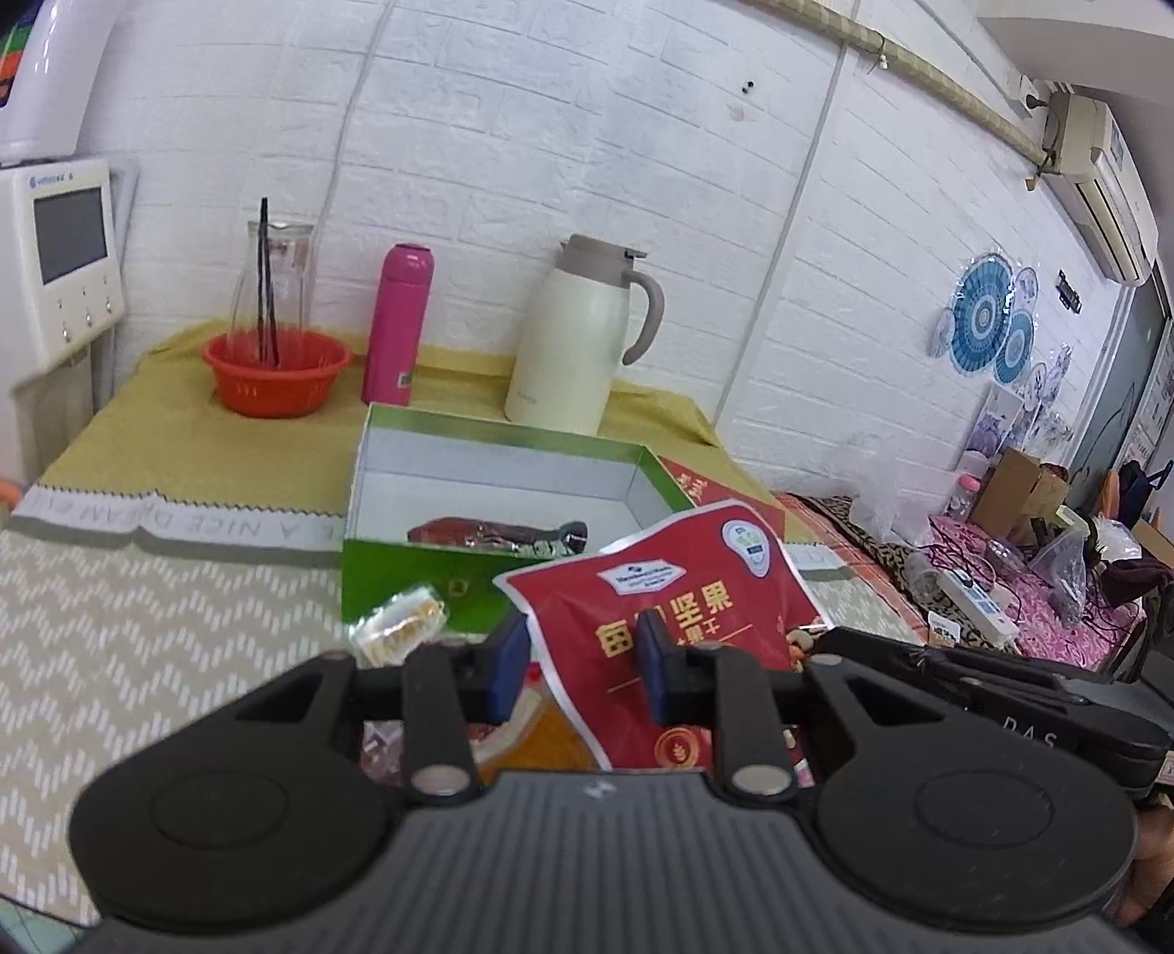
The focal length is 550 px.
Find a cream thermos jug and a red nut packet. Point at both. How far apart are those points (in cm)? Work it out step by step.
Cream thermos jug: pixel (572, 352), depth ≈ 65.0 cm
Red nut packet: pixel (715, 571), depth ≈ 18.0 cm
Gap in the image plane ≈ 20.6 cm
Depth gap = 65.0 − 18.0 = 47.0 cm
Distance = √(gap in the image plane² + depth gap²) = √(20.6² + 47.0²) = 51.3 cm
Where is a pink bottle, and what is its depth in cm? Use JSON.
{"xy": [405, 282], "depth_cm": 56.2}
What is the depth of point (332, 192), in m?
0.54
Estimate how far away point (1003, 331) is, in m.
1.11
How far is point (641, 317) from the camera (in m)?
0.77
